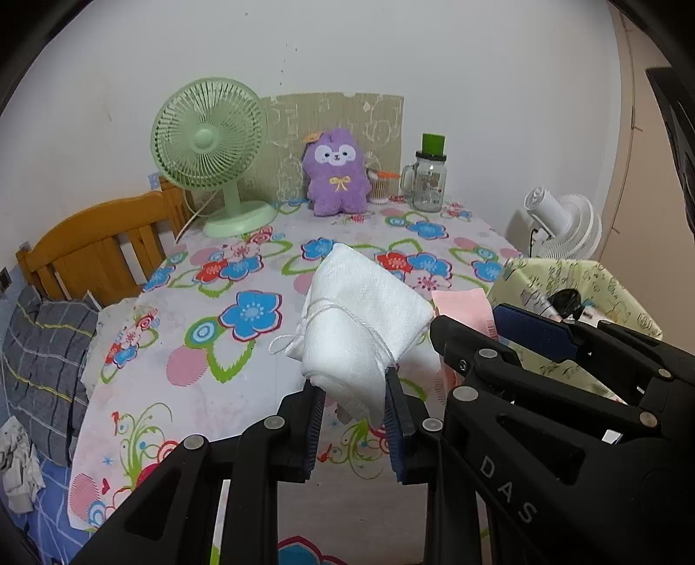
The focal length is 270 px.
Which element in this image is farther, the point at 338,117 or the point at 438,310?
the point at 338,117

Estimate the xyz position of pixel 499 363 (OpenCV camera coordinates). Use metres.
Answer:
(0.048, 0.019, 0.075)

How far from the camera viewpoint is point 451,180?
0.680 meters

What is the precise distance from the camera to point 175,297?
1.116ft

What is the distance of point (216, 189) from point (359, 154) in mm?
324

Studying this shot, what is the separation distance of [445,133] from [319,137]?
0.347 m

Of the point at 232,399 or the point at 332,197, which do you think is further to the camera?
the point at 332,197

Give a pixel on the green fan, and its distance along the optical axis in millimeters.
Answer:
(209, 144), 334 millimeters

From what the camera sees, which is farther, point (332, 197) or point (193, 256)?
point (332, 197)

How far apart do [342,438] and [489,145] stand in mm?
827

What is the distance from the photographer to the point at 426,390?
235 millimetres

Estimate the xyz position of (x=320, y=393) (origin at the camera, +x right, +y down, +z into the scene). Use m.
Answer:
(-0.011, 0.032, 0.092)

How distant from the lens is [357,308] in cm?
11.3

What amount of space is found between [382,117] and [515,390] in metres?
0.689

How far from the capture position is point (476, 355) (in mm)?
83

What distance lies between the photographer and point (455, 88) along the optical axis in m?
0.500

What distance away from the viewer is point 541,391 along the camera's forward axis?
0.187 ft

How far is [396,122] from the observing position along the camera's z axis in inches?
22.03
